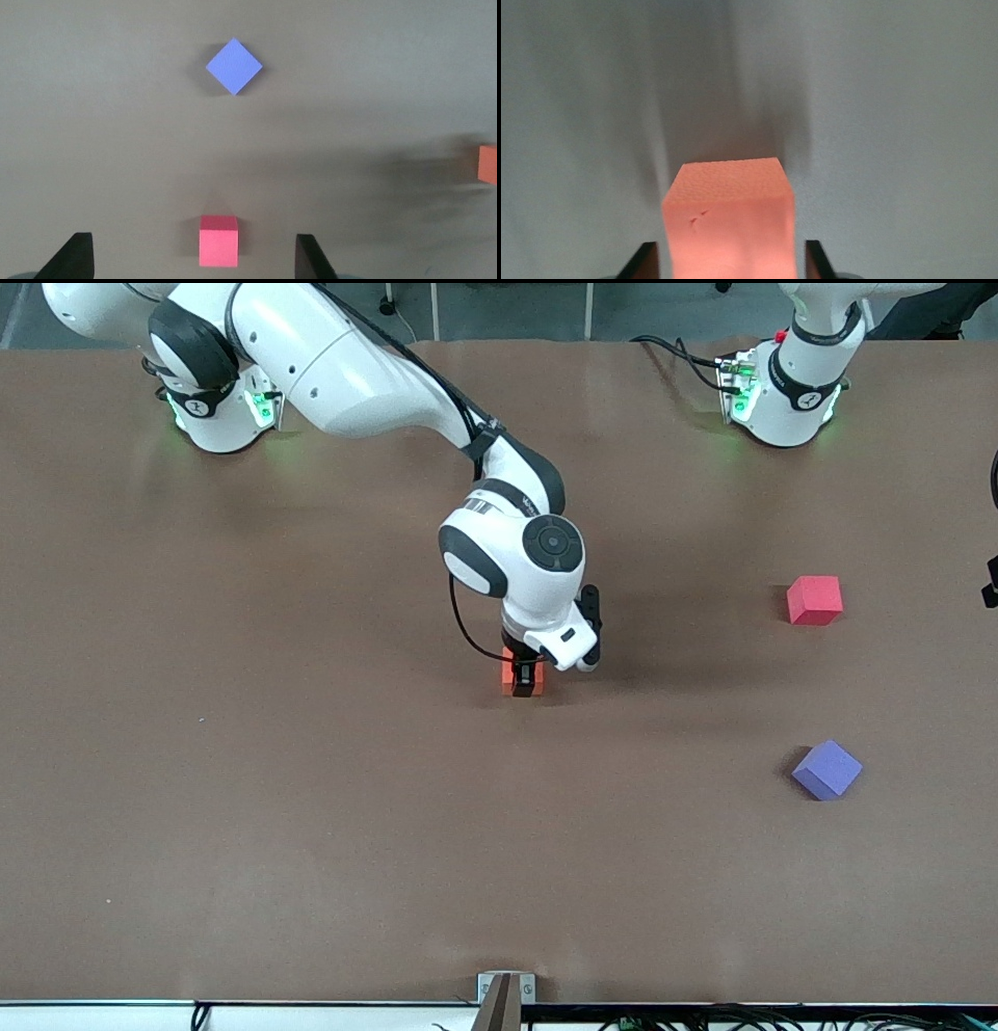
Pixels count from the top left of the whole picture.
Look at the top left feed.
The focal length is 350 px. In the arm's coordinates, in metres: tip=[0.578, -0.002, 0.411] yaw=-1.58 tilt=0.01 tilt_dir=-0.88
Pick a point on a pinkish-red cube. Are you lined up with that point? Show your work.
Pinkish-red cube: pixel (219, 241)
Where the gripper would land: (207, 141)
Offset right in the image: about 0.015 m
Offset up in the image: about -0.150 m
Image right, in the arm's axes = (cos(yaw), sin(yaw)) = (cos(-1.58), sin(-1.58)) = (-0.009, -1.000)
Image up, in the arm's axes = (-sin(yaw), cos(yaw)) = (1.000, -0.009)
Move = offset right * image right + offset up * image up = 0.015 * (-0.009, -1.000) + (-0.150) * (1.000, -0.009) = (-0.150, -0.014) m
Target = tip + move = (0.578, -0.002) + (-0.150, -0.014) = (0.428, -0.016) m
Distance to move = sqrt((-0.150)^2 + (-0.014)^2) = 0.151 m
Lined up (within 0.02 m)? 0.151 >= 0.02, so no
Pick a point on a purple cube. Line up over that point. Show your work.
Purple cube: pixel (232, 66)
Where the gripper would land: (207, 141)
Offset right in the image: about 0.040 m
Offset up in the image: about 0.118 m
Image right, in the arm's axes = (cos(yaw), sin(yaw)) = (cos(-1.58), sin(-1.58)) = (-0.009, -1.000)
Image up, in the arm's axes = (-sin(yaw), cos(yaw)) = (1.000, -0.009)
Move = offset right * image right + offset up * image up = 0.040 * (-0.009, -1.000) + 0.118 * (1.000, -0.009) = (0.118, -0.041) m
Target = tip + move = (0.578, -0.002) + (0.118, -0.041) = (0.696, -0.043) m
Distance to move = sqrt(0.118^2 + (-0.041)^2) = 0.125 m
Lined up before moving (within 0.02 m)? 0.125 >= 0.02, so no
